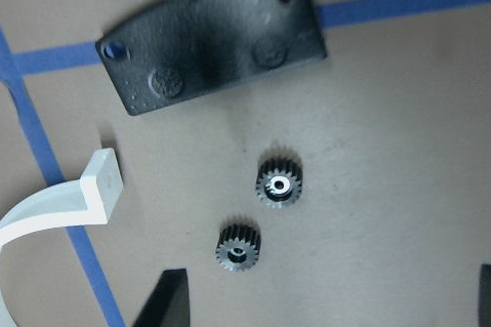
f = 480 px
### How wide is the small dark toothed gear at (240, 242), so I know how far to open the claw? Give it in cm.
About 2.1 cm

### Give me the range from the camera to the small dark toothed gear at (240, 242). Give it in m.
About 0.230 m

